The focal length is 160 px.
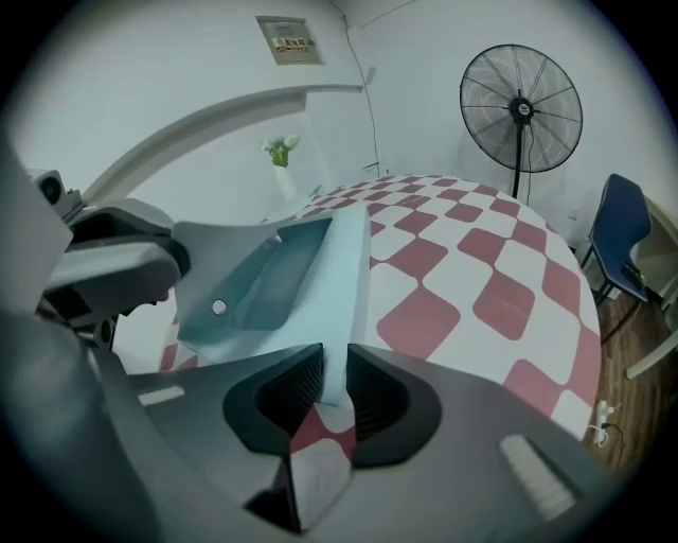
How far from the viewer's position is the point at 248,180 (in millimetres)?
950

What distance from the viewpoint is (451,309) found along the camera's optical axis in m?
0.151

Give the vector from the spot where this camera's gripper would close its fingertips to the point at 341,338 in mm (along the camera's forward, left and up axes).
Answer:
(16, -12, -5)

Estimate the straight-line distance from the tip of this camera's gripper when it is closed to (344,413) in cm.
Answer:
7.8

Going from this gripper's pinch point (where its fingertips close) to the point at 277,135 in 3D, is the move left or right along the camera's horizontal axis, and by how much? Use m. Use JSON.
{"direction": "left", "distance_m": 0.418}

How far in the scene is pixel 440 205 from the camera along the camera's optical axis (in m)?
0.321

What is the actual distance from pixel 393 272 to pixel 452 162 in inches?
59.20

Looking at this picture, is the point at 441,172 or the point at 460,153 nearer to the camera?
the point at 460,153

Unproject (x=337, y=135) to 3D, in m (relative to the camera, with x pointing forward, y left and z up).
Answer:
(1.139, -0.018, 1.115)

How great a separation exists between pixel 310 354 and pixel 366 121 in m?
1.767

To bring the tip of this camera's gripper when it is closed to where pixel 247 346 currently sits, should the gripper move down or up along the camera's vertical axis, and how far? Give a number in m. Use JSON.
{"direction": "down", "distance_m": 0.024}

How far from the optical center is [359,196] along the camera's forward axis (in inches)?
20.76

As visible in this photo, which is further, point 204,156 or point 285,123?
point 285,123

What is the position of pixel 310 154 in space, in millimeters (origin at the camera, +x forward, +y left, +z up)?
(1153, 200, 922)

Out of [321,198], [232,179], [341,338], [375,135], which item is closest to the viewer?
[341,338]

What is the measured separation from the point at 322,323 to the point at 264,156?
1.266 metres

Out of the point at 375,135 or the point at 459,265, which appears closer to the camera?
the point at 459,265

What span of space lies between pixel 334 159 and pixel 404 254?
1357mm

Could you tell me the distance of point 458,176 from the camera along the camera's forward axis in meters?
1.077

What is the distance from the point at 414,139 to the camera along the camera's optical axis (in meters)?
1.110

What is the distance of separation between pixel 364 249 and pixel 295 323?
12.7cm

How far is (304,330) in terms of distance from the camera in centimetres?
13.3

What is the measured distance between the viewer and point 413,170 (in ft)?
4.283

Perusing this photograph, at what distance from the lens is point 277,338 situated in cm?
13.4

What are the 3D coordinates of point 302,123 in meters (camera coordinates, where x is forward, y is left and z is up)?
(1.010, 0.260, 1.134)

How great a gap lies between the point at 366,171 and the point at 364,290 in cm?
158.2

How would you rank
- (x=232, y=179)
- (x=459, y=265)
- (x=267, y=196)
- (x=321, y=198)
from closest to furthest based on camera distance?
(x=459, y=265) < (x=321, y=198) < (x=232, y=179) < (x=267, y=196)
